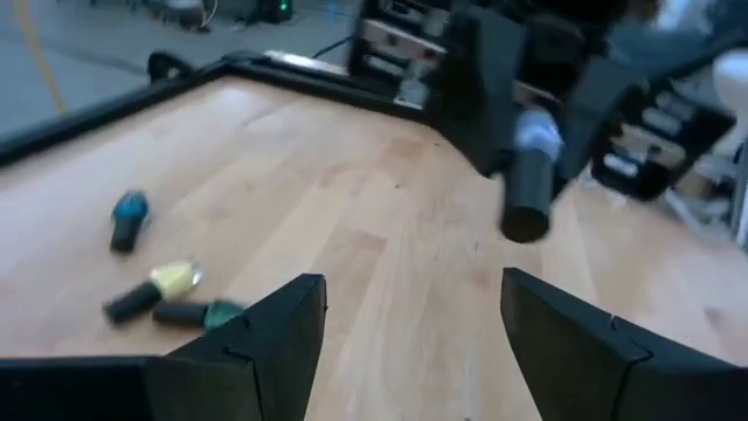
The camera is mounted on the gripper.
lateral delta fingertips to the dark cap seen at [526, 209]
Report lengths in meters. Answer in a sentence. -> The left/right displacement of the dark cap seen at [526, 209] relative to the tool tip is 0.034 m right.
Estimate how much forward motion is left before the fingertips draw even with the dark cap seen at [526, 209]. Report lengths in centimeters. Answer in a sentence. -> The along-axis distance from the fingertips to the dark cap seen at [526, 209] works out to 0.9 cm.
